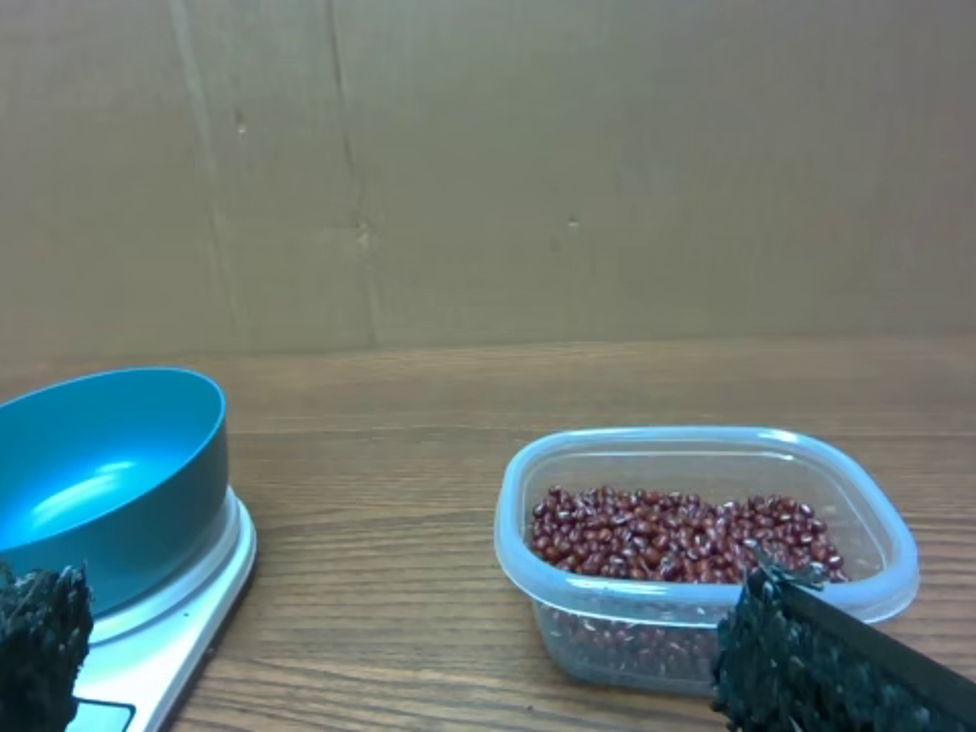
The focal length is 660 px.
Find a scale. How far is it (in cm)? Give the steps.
Pixel: (157, 633)
Endpoints: (132, 600), (208, 647)
Apparent size = sqrt((208 - 132)**2 + (647 - 600)**2) = 89 px
Real size ~ 4.3 cm
Depth = focal length * real size / apparent size = 660 * 4.3 / 89 = 31.9 cm
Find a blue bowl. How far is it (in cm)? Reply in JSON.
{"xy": [76, 478], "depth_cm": 40.2}
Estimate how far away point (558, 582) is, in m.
0.252
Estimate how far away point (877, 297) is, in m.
0.556
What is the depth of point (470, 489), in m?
0.432
